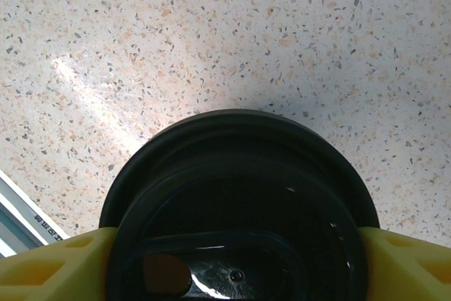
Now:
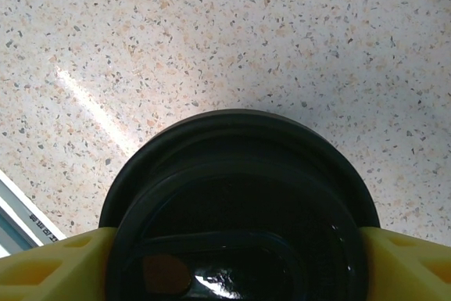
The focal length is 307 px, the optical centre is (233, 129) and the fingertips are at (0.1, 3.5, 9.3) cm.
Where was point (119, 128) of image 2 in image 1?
[122, 135]
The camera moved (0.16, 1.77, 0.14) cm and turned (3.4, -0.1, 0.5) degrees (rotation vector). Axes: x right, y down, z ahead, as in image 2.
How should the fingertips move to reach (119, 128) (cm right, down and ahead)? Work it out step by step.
Match in image 1: (122, 135)
Lens distortion: small
Corrected for the turn = (122, 135) rotated by (-3.4, 0.1, -0.5) degrees = (122, 154)
Parallax in y = 154 - 128 = 26 px
Pixels from centre = 154 - 129 = 25 px
Depth = (focal length * move down - pixels from centre * move ahead) / parallax = (307 * 1.77 - 25 * 0.14) / 26 = (543.39 - 3.5) / 26 = 539.89 / 26 = 20.8 cm
Right of the camera = (x - centre x) * depth / focal length = (119 - 233) * 20.8 / 307 = -7.7 cm
Down from the camera = (y - centre y) * depth / focal length = (128 - 129) * 20.8 / 307 = -0.1 cm
Offset = (right, down, depth) - fingertips = (-7.7, -0.1, 20.8) - (0.1, 3.5, 9.3) = (-7.8, -3.6, 11.5) cm
If I closed now, would that point be between the fingertips? no
